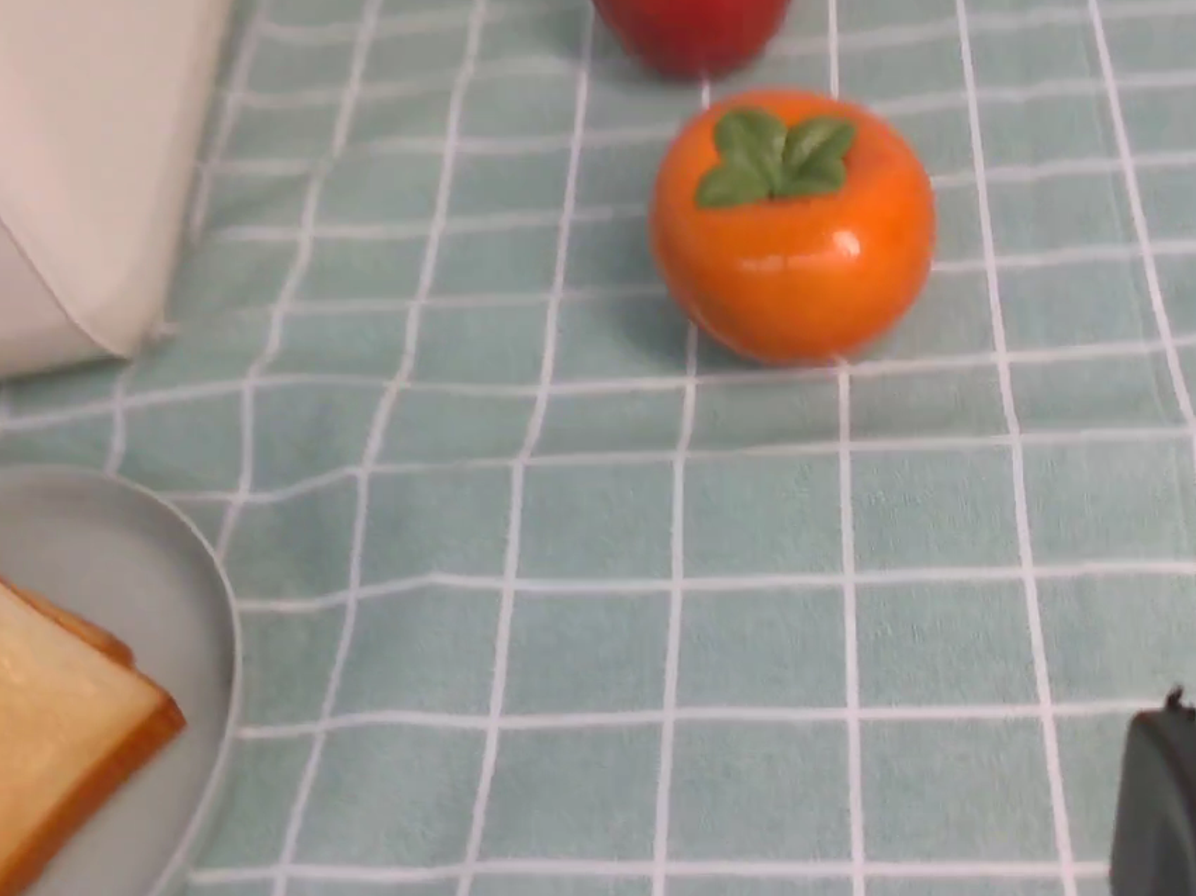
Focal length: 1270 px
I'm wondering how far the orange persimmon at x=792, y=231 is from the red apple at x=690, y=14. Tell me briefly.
5.4 inches or so.
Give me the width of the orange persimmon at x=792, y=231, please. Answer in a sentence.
It's about 3.3 inches across.
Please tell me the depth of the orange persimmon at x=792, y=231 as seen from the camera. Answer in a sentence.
I'd estimate 13.8 inches.
